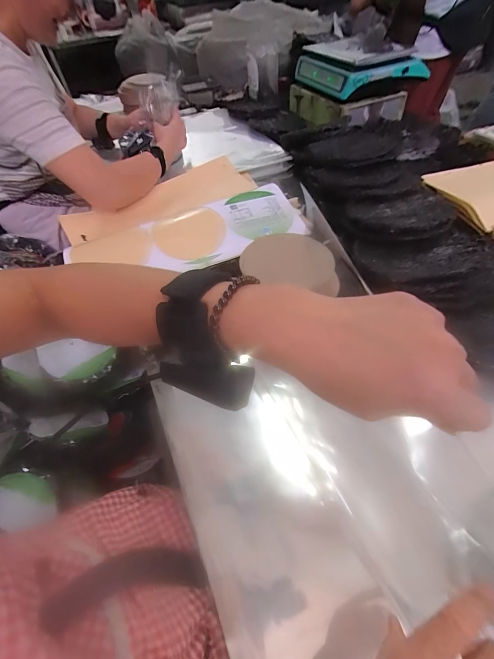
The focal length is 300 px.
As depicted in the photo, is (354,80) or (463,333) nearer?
(463,333)

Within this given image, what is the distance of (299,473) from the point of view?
429mm

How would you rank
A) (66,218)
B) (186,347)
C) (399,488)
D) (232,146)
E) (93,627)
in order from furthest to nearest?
(232,146) → (66,218) → (399,488) → (93,627) → (186,347)

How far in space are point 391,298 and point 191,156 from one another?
3.099 ft

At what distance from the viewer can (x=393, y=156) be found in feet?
2.308

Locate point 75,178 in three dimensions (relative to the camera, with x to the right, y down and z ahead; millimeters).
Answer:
(-408, -359, 718)

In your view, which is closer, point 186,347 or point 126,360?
point 186,347

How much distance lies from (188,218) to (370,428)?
0.562 m

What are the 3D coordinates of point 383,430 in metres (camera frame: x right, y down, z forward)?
(0.166, 0.123, 0.368)

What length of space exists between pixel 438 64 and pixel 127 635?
1793 millimetres

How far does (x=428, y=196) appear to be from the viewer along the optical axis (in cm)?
61.8

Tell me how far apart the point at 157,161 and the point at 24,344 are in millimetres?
719

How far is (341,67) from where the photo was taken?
92.8 centimetres

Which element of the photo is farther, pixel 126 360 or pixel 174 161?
pixel 174 161

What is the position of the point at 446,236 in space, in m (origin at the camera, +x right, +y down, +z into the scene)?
(0.354, -0.165, 0.536)

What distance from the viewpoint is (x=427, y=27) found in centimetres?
108.1

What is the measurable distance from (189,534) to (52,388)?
0.429 metres

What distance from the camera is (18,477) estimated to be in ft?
1.703

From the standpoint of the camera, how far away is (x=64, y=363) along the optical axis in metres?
0.617

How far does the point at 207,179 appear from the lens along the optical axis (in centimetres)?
82.7

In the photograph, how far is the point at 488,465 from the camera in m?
0.379

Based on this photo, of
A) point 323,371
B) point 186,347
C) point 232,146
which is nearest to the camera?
point 323,371

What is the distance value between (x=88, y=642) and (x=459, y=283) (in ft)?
1.976
